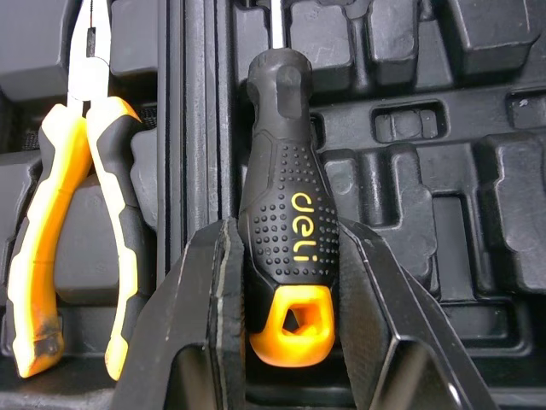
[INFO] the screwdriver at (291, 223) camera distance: 8.1 centimetres
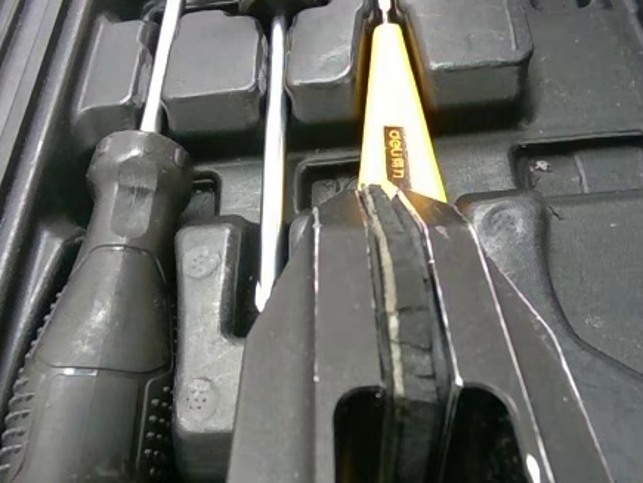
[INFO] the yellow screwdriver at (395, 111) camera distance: 11.3 centimetres
